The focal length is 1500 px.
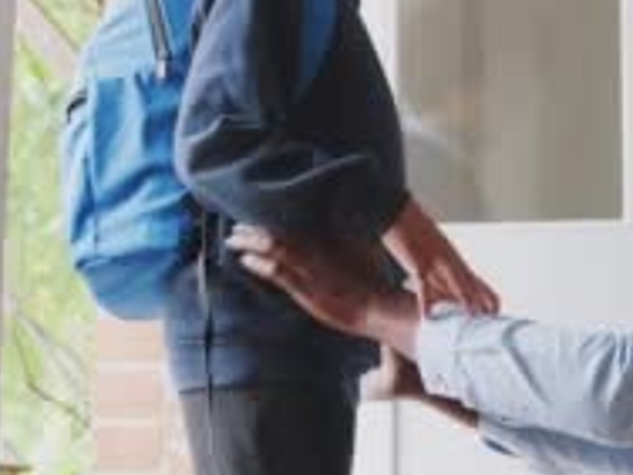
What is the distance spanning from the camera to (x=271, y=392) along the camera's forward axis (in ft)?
4.45

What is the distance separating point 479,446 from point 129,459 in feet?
2.03

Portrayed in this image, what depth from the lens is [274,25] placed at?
1.34 m

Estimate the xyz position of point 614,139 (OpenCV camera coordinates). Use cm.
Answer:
(42, -14, 213)

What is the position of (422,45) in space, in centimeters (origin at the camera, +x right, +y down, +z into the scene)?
(16, -28, 225)

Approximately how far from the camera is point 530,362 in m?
1.15

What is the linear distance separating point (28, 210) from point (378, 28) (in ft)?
7.73

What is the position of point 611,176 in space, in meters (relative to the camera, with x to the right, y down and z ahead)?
(0.42, -0.09, 2.12)

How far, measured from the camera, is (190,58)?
1413mm

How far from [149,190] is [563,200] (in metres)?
0.89

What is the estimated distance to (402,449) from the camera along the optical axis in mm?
2100

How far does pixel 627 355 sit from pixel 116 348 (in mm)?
1472

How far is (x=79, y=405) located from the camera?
14.0ft

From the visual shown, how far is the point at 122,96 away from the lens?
1.44 metres

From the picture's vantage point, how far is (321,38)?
1.39m

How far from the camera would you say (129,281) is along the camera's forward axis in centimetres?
143

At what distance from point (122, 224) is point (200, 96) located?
0.16m

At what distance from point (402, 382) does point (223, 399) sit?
0.17 meters
